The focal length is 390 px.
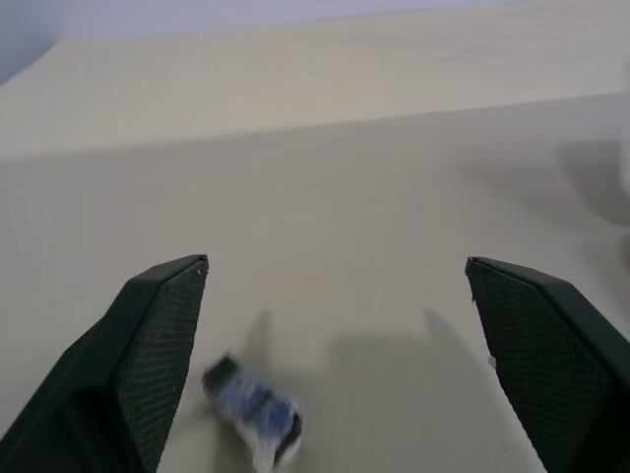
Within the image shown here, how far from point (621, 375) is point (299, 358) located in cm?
10.6

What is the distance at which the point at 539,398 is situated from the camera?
7.2 centimetres

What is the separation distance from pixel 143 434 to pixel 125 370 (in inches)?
0.52

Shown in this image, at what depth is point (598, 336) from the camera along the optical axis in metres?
0.063

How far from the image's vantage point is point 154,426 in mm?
69

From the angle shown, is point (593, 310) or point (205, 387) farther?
point (205, 387)

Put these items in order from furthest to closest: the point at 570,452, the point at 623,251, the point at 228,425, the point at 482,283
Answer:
the point at 623,251 → the point at 228,425 → the point at 482,283 → the point at 570,452

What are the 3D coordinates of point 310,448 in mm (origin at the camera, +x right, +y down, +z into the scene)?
(-1, 65, 117)

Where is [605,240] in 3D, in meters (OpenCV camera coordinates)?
(0.146, 0.001, 0.190)

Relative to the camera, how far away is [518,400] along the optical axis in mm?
79

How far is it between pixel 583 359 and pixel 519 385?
0.066 ft

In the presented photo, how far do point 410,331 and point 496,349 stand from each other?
6.3 centimetres

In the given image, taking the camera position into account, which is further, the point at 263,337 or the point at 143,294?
the point at 263,337

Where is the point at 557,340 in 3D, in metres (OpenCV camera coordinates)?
(0.043, 0.018, 0.068)

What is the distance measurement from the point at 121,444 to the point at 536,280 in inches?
3.18

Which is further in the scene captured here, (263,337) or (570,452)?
(263,337)

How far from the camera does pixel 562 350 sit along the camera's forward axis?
67mm

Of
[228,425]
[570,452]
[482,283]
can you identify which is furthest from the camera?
[228,425]

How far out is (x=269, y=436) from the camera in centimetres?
11.6

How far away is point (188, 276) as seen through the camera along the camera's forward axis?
88 mm

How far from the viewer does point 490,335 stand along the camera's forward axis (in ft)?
0.304

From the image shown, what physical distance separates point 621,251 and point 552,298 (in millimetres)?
154

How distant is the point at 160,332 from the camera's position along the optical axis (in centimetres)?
7.2
